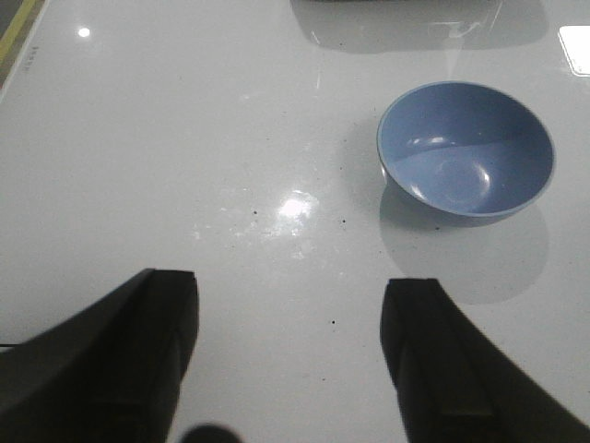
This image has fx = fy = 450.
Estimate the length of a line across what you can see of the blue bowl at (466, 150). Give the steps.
Physical size ≈ 13.2 cm
Opposite edges: (381, 120), (550, 177)
Size in the image = √((550 - 381)² + (177 - 120)²) = 178 px
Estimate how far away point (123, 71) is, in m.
0.497
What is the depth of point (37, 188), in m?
0.419
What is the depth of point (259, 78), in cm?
48.1
